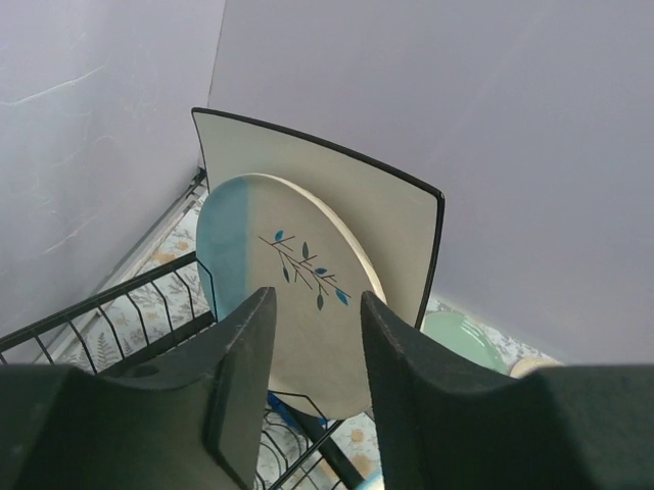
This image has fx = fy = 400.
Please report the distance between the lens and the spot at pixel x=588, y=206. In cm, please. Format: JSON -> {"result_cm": 61.6}
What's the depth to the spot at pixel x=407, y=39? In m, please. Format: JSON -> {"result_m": 0.538}
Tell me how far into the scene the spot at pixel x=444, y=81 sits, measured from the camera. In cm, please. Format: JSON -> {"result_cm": 56.0}
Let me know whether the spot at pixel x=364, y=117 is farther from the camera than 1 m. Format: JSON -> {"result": false}
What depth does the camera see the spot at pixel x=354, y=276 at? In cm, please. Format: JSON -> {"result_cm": 25.5}
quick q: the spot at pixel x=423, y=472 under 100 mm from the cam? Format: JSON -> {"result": true}
